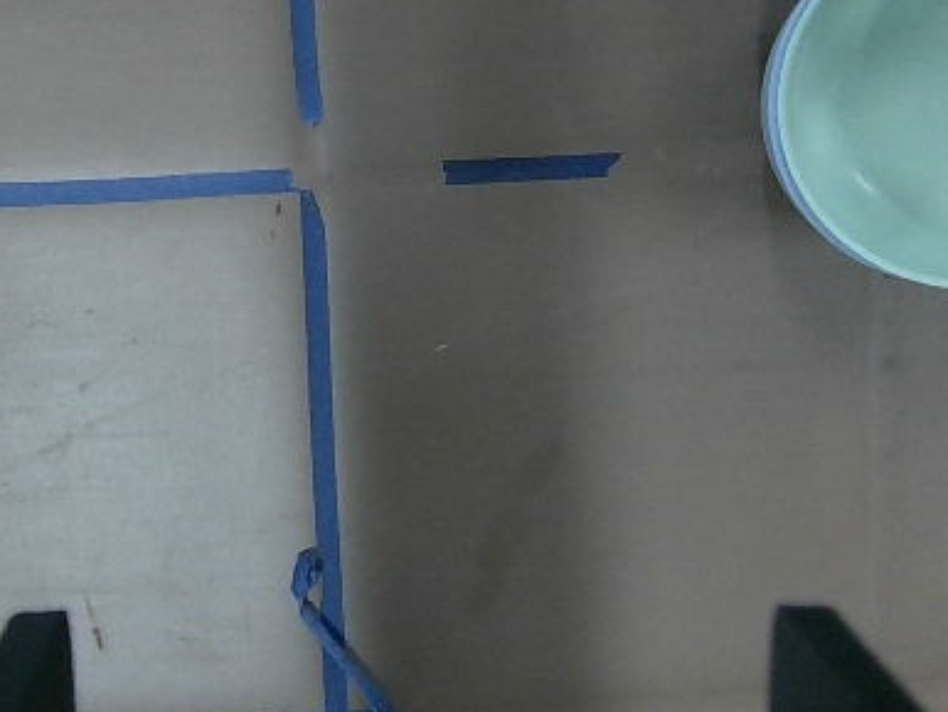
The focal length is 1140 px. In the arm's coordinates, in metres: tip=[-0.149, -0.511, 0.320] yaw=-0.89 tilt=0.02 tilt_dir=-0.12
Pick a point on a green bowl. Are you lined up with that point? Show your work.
Green bowl: pixel (941, 77)
Where the gripper would land: (356, 278)
Error right in the image ≈ 0.242 m
Error up in the image ≈ 0.082 m
Image right, in the arm's axes = (cos(yaw), sin(yaw)) = (cos(-0.89), sin(-0.89)) = (0.629, -0.777)
Image up, in the arm's axes = (-sin(yaw), cos(yaw)) = (0.777, 0.629)
Move = error right × image right + error up × image up = 0.242 × (0.629, -0.777) + 0.082 × (0.777, 0.629) = (0.216, -0.136) m
Goal = tip + move = (-0.149, -0.511) + (0.216, -0.136) = (0.067, -0.647) m
Distance to move = √(0.216² + (-0.136)²) = 0.255 m
Lined up (within 0.02 m)? 0.255 ≥ 0.02, so no
